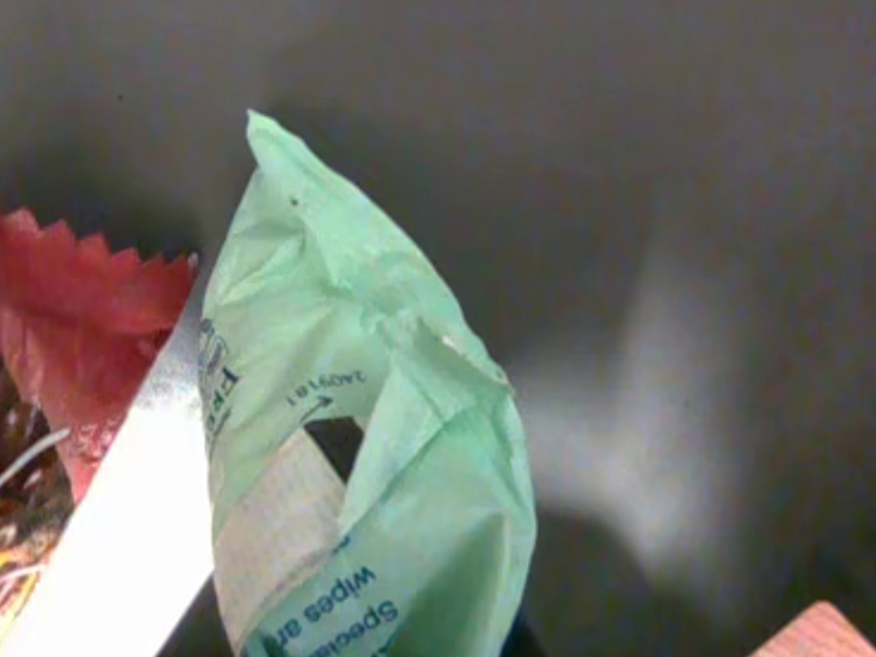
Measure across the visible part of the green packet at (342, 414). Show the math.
Real size ≈ 3.0 cm
Edge pixels: (205, 424), (509, 402)
Size in pixels = √((509 − 205)² + (424 − 402)²) = 305 px
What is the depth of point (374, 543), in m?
0.063
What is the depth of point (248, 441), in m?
0.073
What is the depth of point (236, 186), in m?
0.094
